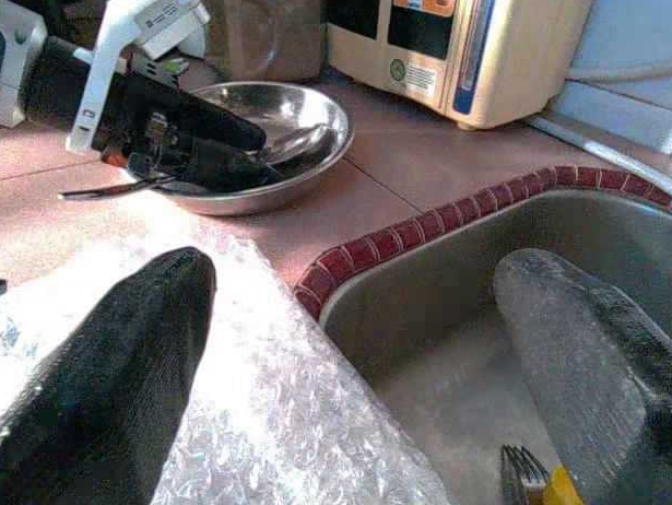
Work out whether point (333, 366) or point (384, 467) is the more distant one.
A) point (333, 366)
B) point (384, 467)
A) point (333, 366)
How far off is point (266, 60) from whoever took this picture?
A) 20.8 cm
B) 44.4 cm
B) 44.4 cm
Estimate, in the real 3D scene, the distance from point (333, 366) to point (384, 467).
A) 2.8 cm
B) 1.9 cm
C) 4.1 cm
C) 4.1 cm
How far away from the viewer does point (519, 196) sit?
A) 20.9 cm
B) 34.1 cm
B) 34.1 cm
